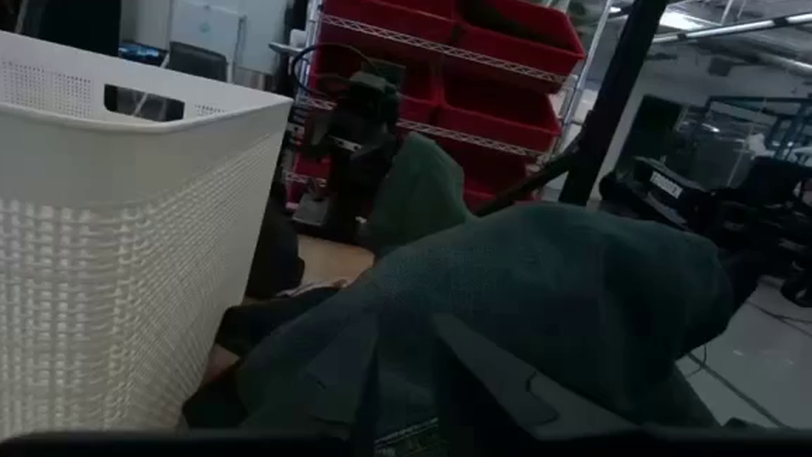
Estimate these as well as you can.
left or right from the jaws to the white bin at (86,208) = left
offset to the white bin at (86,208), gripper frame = left by 9.0 cm, up by 2.4 cm and forward by 3.0 cm
